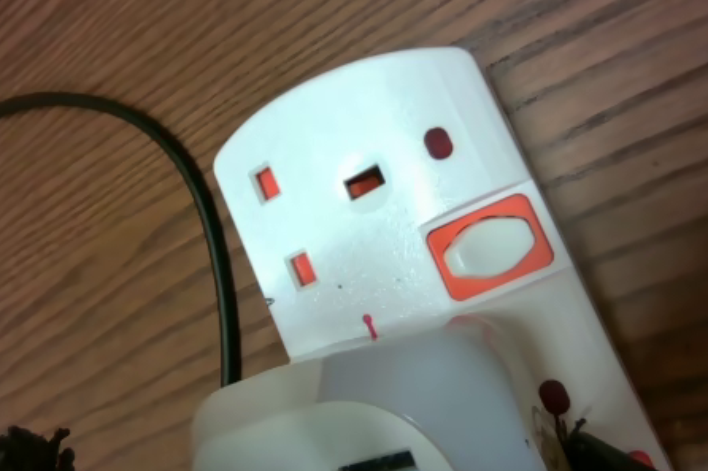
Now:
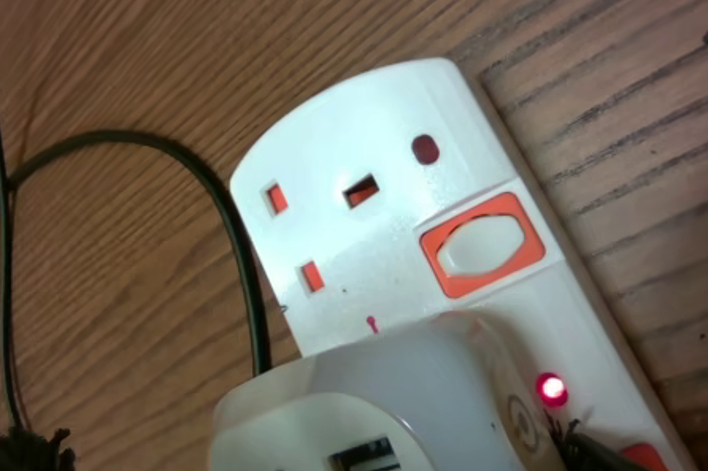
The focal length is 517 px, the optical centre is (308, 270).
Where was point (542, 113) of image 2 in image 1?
[547, 114]
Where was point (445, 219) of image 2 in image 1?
[454, 218]
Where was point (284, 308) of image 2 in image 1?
[270, 301]
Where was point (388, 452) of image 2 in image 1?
[407, 465]
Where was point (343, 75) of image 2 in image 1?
[340, 55]
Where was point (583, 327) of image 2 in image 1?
[588, 335]
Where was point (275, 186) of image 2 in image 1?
[266, 170]
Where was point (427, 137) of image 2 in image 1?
[441, 130]
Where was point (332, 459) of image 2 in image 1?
[341, 470]
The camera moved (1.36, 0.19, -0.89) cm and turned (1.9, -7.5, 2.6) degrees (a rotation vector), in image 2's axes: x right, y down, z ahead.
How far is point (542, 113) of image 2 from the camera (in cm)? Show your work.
In image 1: (547, 114)
Lens distortion: small
With the camera's turn undone = (547, 114) rotated by (-1.9, 7.5, -2.6) degrees = (624, 109)
Disparity in x = 624 - 542 = 82 px
Pixels from centre = 624 - 308 = 316 px
Depth = (focal length * move right - pixels from centre * move ahead) / disparity = (517 * 1.36 - 316 * (-0.89)) / 82 = (703.12 - (-281.24)) / 82 = 984.36 / 82 = 12.0 cm
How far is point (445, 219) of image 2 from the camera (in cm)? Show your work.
In image 1: (454, 218)
Lens distortion: small
With the camera's turn undone = (454, 218) rotated by (-1.9, 7.5, -2.6) degrees = (527, 225)
Disparity in x = 527 - 445 = 82 px
Pixels from centre = 527 - 308 = 219 px
Depth = (focal length * move right - pixels from centre * move ahead) / disparity = (517 * 1.36 - 219 * (-0.89)) / 82 = (703.12 - (-194.91)) / 82 = 898.03 / 82 = 11.0 cm
